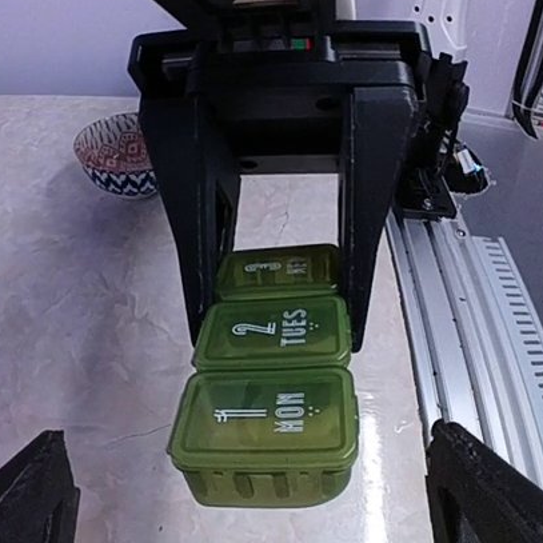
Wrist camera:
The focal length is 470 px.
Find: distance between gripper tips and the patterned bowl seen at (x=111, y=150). 434 millimetres
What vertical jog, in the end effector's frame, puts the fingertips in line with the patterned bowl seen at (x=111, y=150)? down: 55 millimetres
